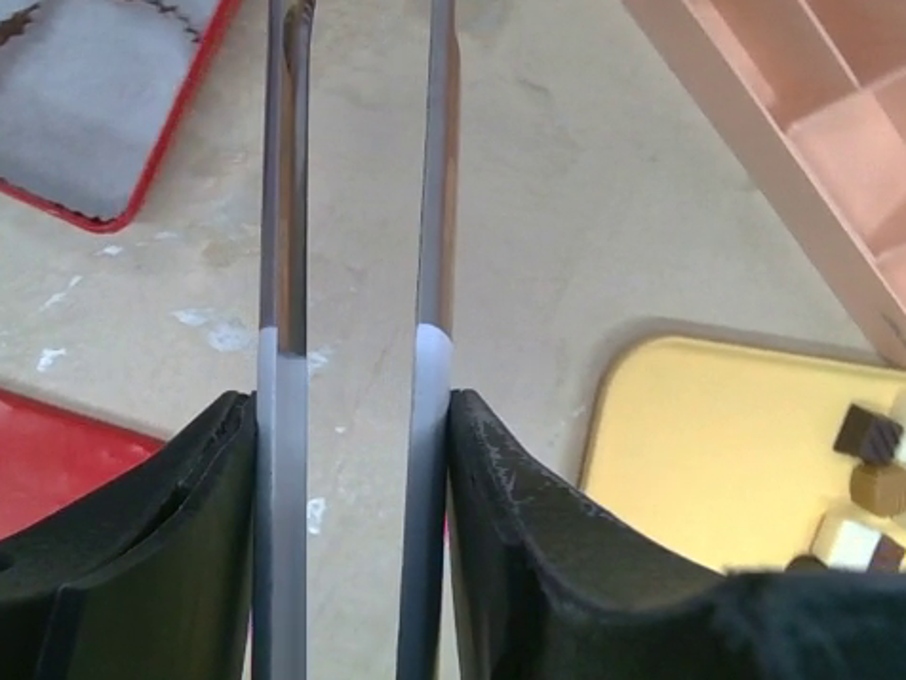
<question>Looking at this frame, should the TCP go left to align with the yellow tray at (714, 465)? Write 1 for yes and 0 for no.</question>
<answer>0</answer>
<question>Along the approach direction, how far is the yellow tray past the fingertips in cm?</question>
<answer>Around 12.7 centimeters</answer>
